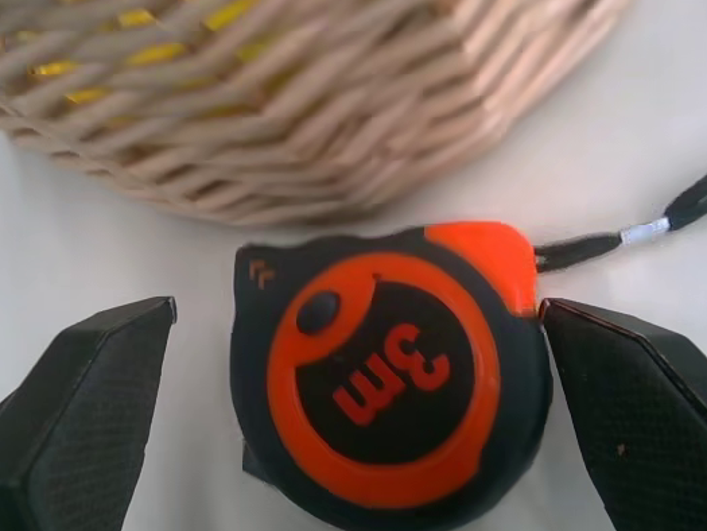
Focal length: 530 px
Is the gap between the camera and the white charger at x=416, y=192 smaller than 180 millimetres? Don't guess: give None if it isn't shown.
None
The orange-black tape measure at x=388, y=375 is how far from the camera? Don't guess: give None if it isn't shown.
The orange-black tape measure at x=388, y=375 sits about 93 millimetres away.
